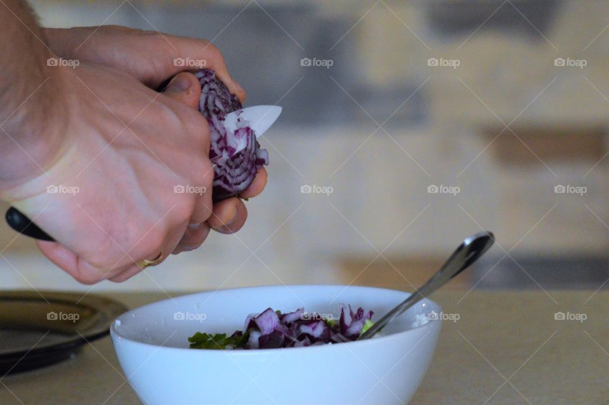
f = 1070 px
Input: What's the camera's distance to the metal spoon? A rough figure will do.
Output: 55cm
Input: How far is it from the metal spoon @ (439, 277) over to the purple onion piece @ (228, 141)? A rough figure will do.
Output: 17cm
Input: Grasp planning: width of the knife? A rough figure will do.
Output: 2cm
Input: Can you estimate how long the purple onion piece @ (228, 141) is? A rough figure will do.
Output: 8cm
